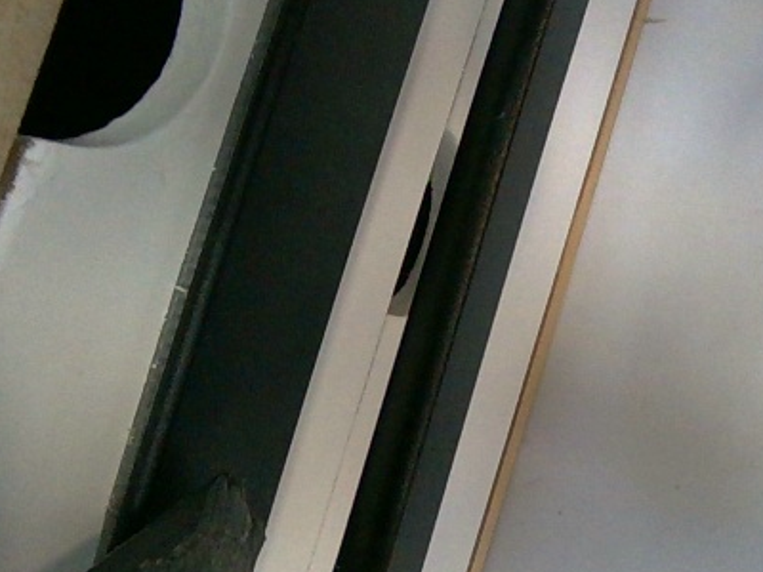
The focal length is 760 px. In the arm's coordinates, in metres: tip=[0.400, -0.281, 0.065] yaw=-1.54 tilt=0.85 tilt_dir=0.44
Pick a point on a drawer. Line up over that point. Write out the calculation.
Drawer: at (46, 355)
Where the gripper would land: (711, 532)
Error right in the image ≈ -0.042 m
Error up in the image ≈ 0.012 m
Image right, in the arm's axes = (cos(yaw), sin(yaw)) = (cos(-1.54), sin(-1.54)) = (0.031, -1.000)
Image up, in the arm's axes = (-sin(yaw), cos(yaw)) = (1.000, 0.031)
Move = error right * image right + error up * image up = -0.042 * (0.031, -1.000) + 0.012 * (1.000, 0.031) = (0.011, 0.042) m
Target = tip + move = (0.400, -0.281) + (0.011, 0.042) = (0.411, -0.239) m
Length of the move = sqrt(0.011^2 + 0.042^2) = 0.043 m
Lined up to begin with (within 0.02 m)? 0.043 >= 0.02, so no
